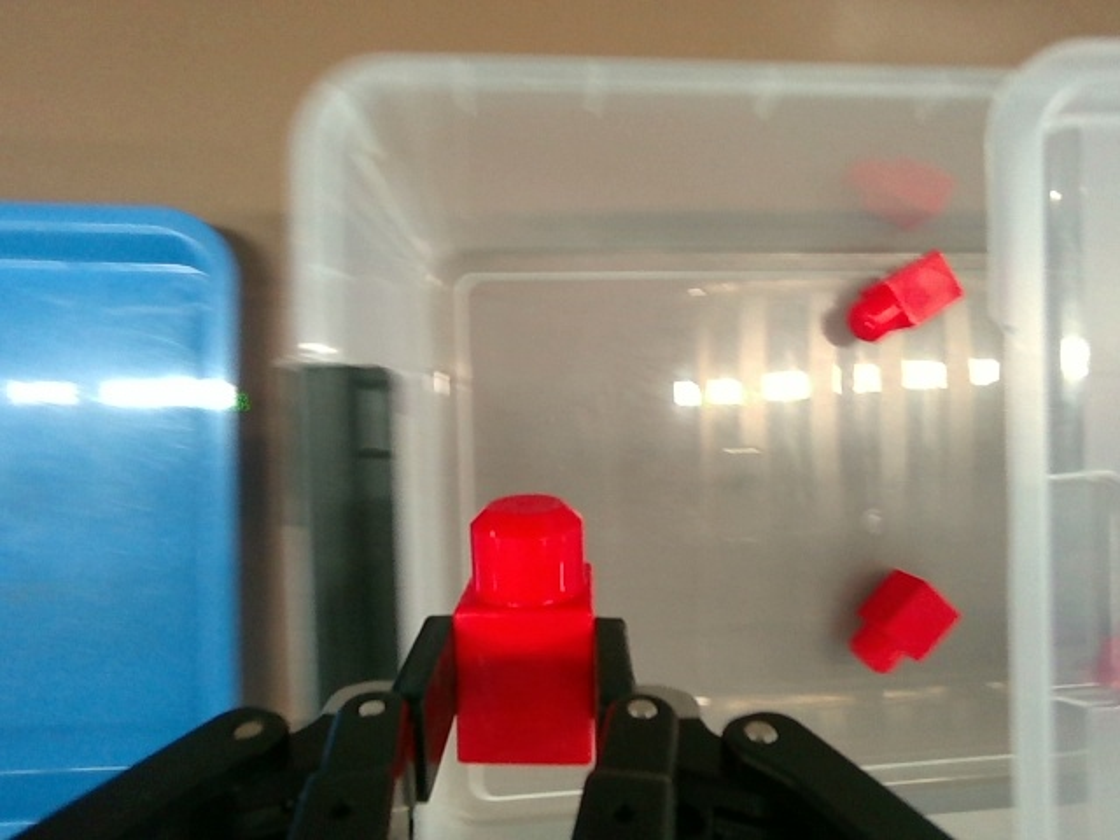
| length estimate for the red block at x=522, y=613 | 0.06 meters. |
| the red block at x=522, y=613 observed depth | 0.14 meters. |
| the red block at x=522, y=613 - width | 0.03 meters. |
